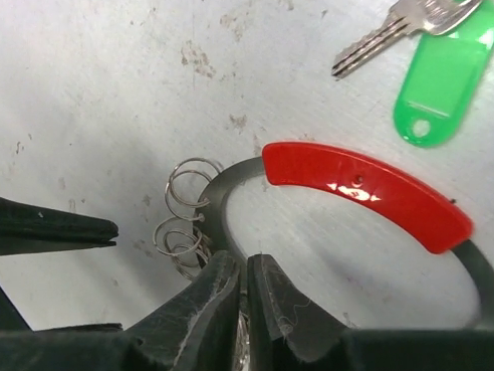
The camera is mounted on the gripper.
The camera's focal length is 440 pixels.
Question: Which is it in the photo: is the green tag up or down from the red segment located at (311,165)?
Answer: up

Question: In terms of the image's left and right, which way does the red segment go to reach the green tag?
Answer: right

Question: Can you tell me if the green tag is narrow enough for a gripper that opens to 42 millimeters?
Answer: yes

